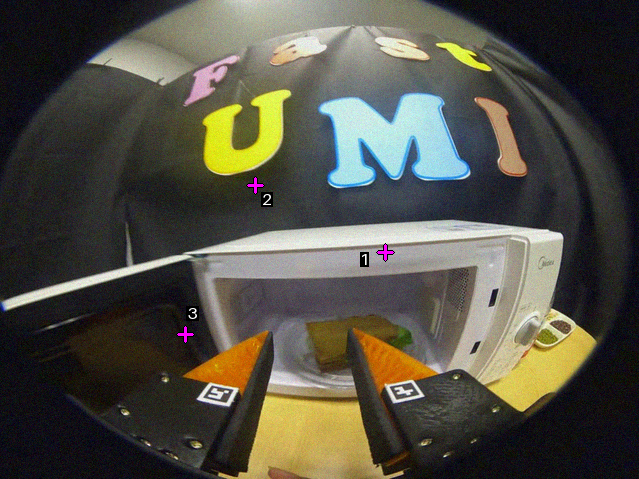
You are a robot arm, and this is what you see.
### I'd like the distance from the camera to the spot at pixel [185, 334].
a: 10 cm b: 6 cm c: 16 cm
c

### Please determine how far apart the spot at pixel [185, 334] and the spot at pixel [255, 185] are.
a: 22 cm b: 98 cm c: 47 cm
c

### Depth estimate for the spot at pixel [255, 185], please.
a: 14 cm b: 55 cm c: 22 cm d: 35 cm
b

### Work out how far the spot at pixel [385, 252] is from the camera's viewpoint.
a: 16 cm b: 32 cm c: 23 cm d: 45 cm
a

